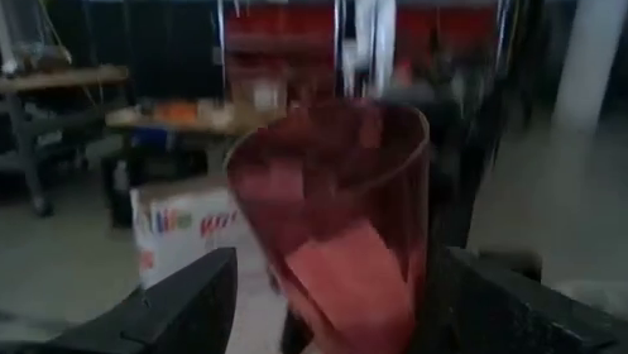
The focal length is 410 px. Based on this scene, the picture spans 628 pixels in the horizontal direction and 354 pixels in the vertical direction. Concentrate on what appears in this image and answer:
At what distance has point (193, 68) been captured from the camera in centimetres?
452.4

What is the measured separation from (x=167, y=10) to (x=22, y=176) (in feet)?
7.412

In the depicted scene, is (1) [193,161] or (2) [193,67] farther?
(2) [193,67]

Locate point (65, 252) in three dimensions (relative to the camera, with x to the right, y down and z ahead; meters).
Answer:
(-1.710, 0.517, 2.754)

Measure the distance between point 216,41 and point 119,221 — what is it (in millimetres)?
2332

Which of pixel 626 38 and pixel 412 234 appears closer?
pixel 412 234

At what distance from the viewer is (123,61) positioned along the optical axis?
4.511 meters

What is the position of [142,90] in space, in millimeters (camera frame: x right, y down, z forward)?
(-1897, -951, 4535)

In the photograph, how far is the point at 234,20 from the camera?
176.77 inches

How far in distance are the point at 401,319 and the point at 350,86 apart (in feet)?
8.805

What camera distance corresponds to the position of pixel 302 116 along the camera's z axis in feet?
0.677

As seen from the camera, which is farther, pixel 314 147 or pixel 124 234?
pixel 124 234

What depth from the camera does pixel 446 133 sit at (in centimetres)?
29.2

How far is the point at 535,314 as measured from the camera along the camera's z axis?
70mm

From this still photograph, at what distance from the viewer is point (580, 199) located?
11.613 feet

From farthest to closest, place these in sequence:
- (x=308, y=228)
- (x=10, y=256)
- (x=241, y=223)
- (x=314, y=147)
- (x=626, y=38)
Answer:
(x=626, y=38), (x=10, y=256), (x=241, y=223), (x=314, y=147), (x=308, y=228)

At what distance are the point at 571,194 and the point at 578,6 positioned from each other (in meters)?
2.683

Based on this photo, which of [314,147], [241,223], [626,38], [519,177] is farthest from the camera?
[626,38]

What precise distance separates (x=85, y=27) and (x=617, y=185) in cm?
570.0

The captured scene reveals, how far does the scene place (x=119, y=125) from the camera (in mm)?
3141

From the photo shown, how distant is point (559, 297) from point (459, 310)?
0.026 metres

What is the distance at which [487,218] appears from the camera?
10.393ft

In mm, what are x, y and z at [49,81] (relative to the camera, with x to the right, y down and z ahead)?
(-2109, -760, 3263)
